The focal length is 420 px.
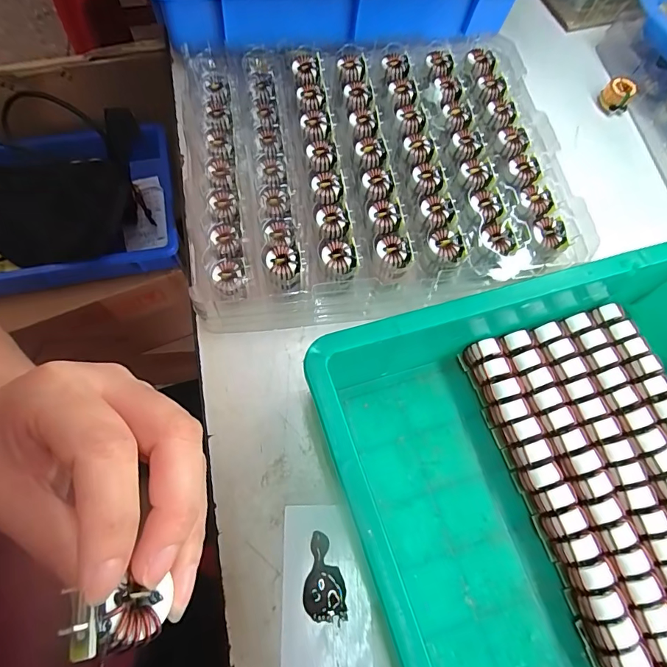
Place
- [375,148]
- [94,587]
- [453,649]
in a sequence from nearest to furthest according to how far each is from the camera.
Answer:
[94,587], [453,649], [375,148]

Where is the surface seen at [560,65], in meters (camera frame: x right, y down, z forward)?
(0.258, -0.304, 0.475)

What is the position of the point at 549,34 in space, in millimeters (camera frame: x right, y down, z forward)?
(251, -347, 487)

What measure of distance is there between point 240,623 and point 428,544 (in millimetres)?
128

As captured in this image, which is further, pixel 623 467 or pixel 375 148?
pixel 375 148

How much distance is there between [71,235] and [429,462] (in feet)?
2.012

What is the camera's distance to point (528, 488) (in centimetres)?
27.4

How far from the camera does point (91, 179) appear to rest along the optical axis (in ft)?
1.898

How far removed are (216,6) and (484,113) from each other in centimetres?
25.4

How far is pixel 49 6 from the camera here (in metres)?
1.566

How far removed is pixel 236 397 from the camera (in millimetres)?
309

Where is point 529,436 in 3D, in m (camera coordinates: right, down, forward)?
(0.131, 0.069, 0.279)

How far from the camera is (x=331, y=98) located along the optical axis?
0.362 metres

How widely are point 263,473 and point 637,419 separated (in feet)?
0.857

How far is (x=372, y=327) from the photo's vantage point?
0.249 metres

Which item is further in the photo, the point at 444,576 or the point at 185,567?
the point at 444,576

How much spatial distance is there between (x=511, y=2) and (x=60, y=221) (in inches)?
25.43

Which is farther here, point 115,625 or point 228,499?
point 228,499

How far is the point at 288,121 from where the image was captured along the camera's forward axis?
14.20 inches

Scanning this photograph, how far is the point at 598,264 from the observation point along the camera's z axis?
274mm

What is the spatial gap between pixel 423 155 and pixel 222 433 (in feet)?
0.892

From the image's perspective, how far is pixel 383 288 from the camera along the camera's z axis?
12.23 inches

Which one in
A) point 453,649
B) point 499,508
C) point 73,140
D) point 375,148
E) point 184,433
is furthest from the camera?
point 73,140
